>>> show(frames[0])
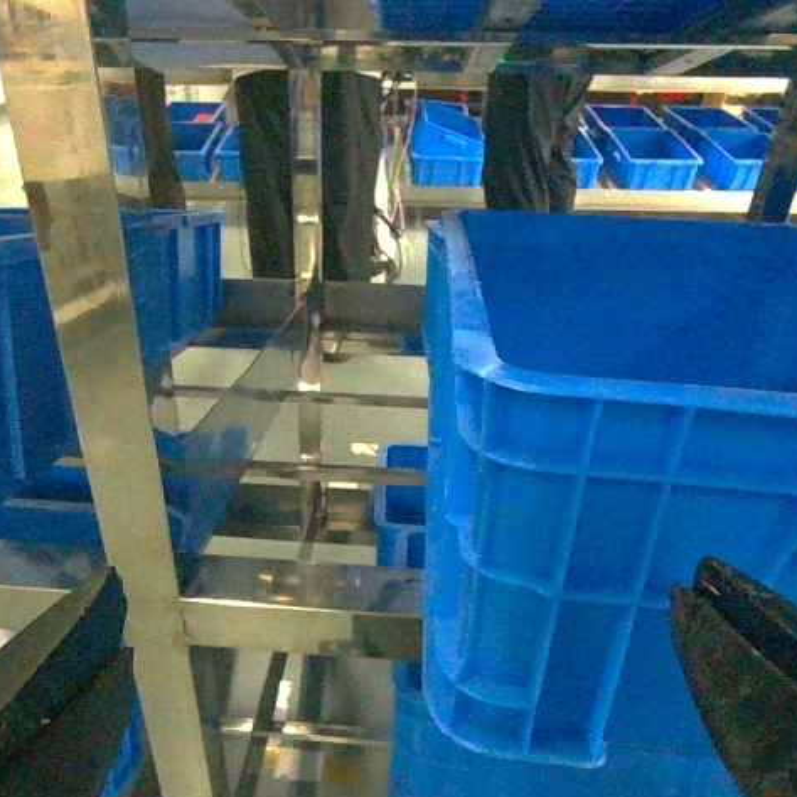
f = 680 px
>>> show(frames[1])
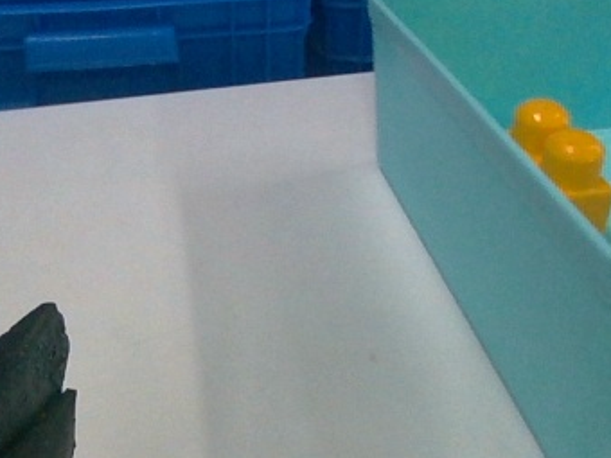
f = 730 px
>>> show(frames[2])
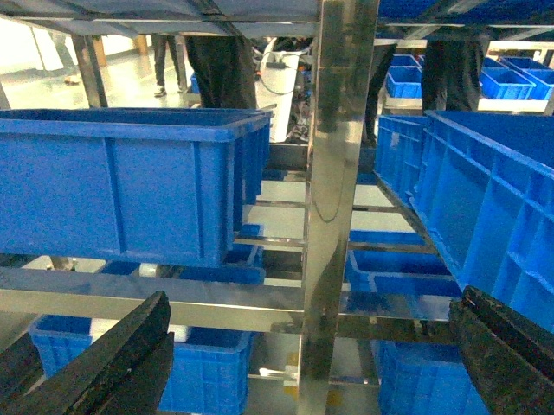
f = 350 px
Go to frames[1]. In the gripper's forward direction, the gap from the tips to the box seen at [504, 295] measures 12.6 centimetres.
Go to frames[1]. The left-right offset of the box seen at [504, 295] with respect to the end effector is 6.3 centimetres to the right.
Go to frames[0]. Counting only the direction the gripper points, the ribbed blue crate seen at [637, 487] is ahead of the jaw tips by 10.3 centimetres.
